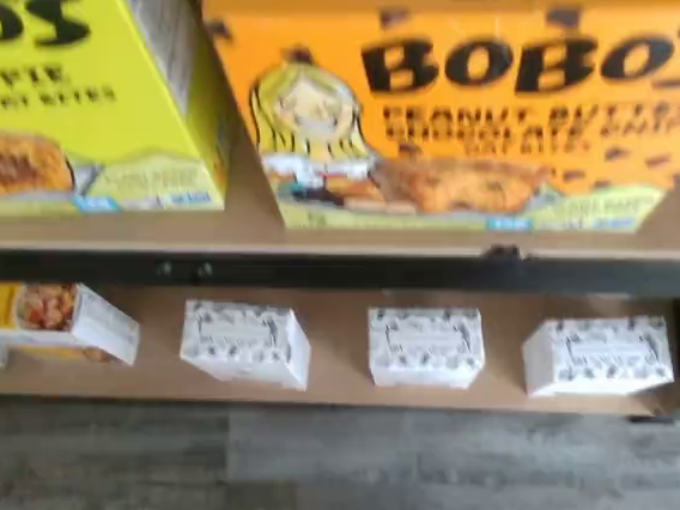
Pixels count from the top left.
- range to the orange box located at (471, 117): 9 inches.
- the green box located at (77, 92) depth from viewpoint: 10 inches.
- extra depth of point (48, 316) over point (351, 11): 25 inches.
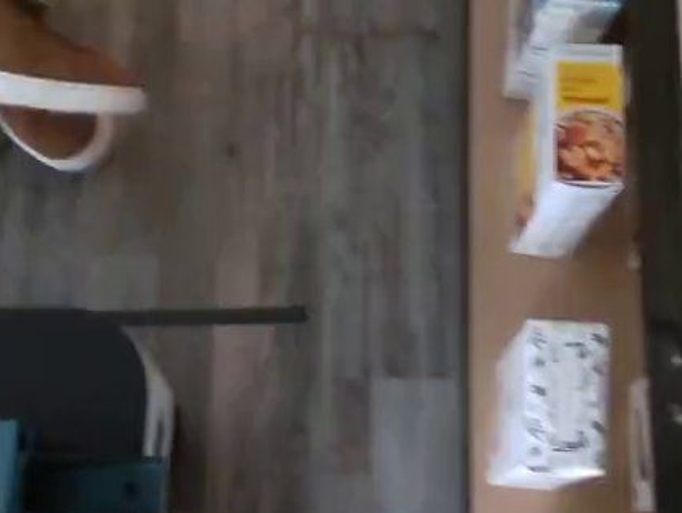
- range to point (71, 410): 28 inches.
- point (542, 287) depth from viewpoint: 40 inches.
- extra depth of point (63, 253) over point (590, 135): 10 inches.
